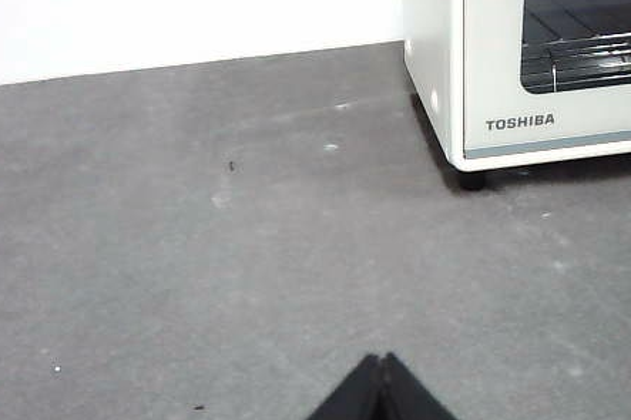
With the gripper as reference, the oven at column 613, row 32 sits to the right.
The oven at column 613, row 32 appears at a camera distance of 36.4 centimetres.
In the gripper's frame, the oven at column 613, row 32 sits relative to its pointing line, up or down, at 5.5 centimetres up.
